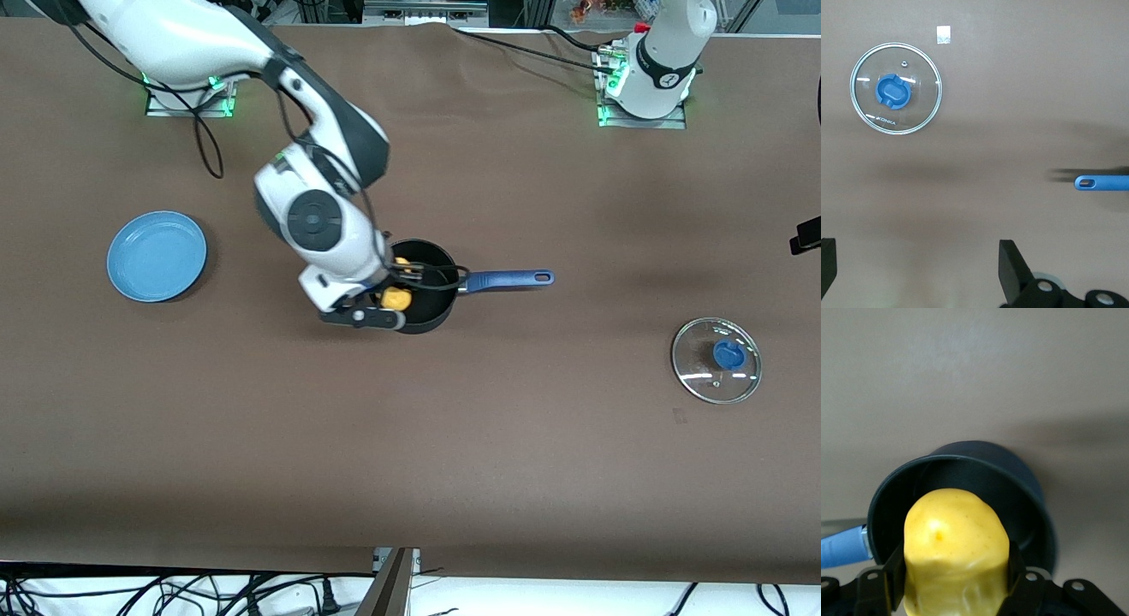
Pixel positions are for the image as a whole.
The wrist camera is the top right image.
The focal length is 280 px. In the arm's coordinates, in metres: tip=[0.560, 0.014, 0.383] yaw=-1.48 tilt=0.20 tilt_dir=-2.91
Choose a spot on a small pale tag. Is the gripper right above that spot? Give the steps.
Small pale tag: at (944, 35)
Where the gripper would land: (925, 116)
Gap right in the image ≈ 0.041 m
Gap up in the image ≈ 0.149 m
Image right, in the arm's axes = (cos(yaw), sin(yaw)) = (cos(-1.48), sin(-1.48)) = (0.091, -0.996)
Image up, in the arm's axes = (-sin(yaw), cos(yaw)) = (0.996, 0.091)
Move = gap right * image right + gap up * image up = 0.041 * (0.091, -0.996) + 0.149 * (0.996, 0.091) = (0.152, -0.027) m
New position = tip + move = (0.560, 0.014) + (0.152, -0.027) = (0.712, -0.013) m
Distance to move = sqrt(0.152^2 + (-0.027)^2) = 0.154 m
Lined up (within 0.02 m)? 0.154 >= 0.02, so no
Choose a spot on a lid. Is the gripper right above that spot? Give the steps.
Lid: at (896, 98)
Where the gripper would land: (925, 116)
Gap right in the image ≈ -0.047 m
Gap up in the image ≈ 0.043 m
Image right, in the arm's axes = (cos(yaw), sin(yaw)) = (cos(-1.48), sin(-1.48)) = (0.091, -0.996)
Image up, in the arm's axes = (-sin(yaw), cos(yaw)) = (0.996, 0.091)
Move = gap right * image right + gap up * image up = -0.047 * (0.091, -0.996) + 0.043 * (0.996, 0.091) = (0.039, 0.051) m
New position = tip + move = (0.560, 0.014) + (0.039, 0.051) = (0.599, 0.065) m
Distance to move = sqrt(0.039^2 + 0.051^2) = 0.064 m
Lined up (within 0.02 m)? 0.064 >= 0.02, so no
